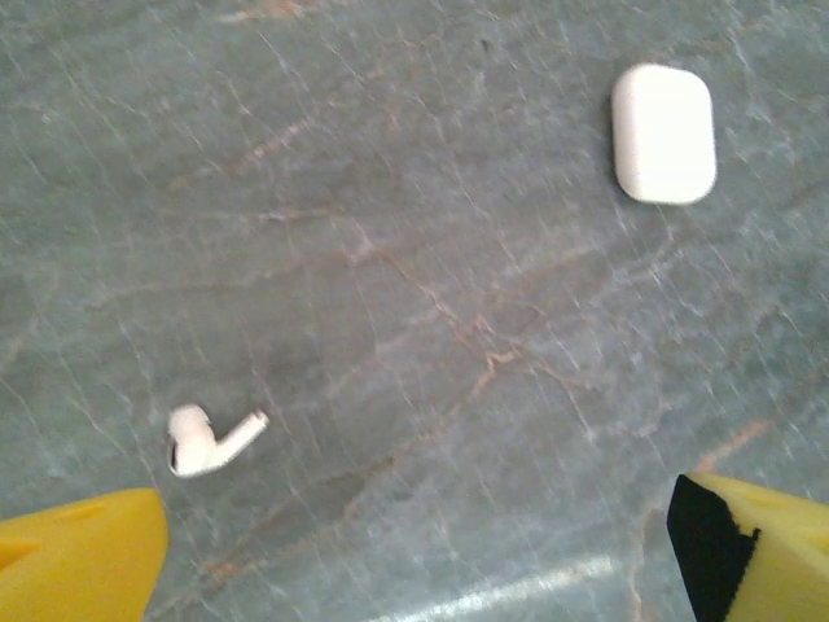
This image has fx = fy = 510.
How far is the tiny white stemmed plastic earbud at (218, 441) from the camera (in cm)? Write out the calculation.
Real size: about 2.7 cm
Edge pixels: (170, 441), (253, 441)
Size in pixels = 253 - 170 = 83 px
Distance = focal length * real size / size in pixels = 510 * 2.7 / 83 = 16.6 cm
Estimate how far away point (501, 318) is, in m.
0.21
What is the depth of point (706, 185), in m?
0.22
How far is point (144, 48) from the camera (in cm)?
18.5
